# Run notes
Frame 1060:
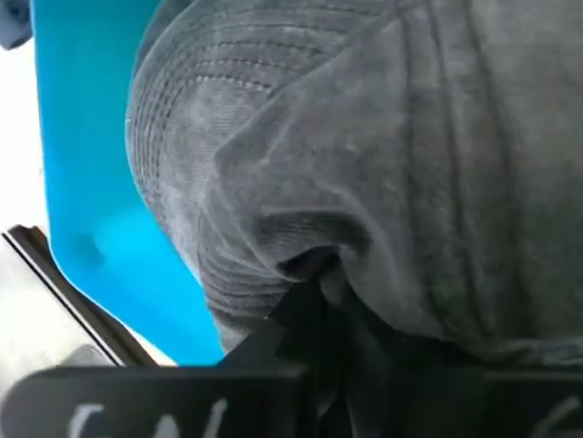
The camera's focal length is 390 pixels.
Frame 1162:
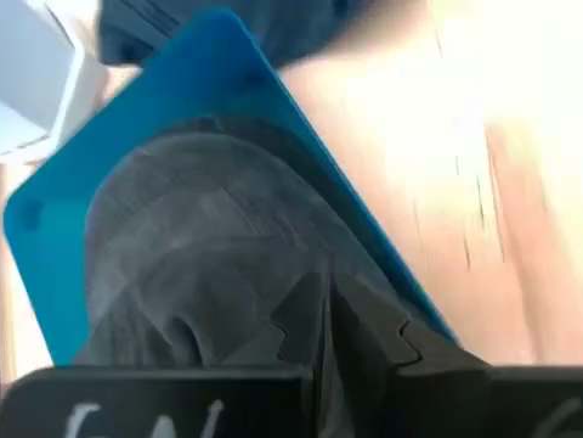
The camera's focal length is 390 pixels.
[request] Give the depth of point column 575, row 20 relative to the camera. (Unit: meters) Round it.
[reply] Around 0.20 m.
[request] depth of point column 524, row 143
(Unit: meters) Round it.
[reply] I'd estimate 0.21 m.
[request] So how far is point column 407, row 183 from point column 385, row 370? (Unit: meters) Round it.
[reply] approx 0.18 m
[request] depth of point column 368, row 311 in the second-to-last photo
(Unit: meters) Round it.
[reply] Maybe 0.08 m.
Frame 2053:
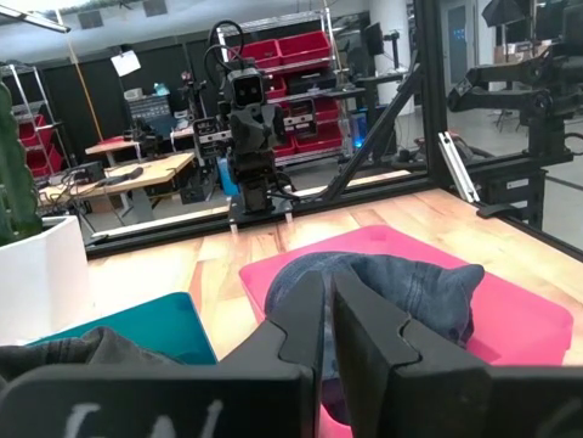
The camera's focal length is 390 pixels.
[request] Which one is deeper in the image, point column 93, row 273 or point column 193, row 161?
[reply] Looks like point column 193, row 161.
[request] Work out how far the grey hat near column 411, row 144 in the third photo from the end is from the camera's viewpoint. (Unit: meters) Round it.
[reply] Estimated at 0.07 m.
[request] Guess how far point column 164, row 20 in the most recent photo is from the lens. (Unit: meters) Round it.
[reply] It's 4.28 m away.
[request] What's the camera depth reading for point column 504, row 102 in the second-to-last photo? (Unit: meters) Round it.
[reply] 0.21 m.
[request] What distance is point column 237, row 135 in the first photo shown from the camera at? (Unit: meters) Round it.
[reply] It's roughly 0.09 m from the lens.
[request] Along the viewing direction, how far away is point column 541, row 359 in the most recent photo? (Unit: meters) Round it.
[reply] 0.28 m.
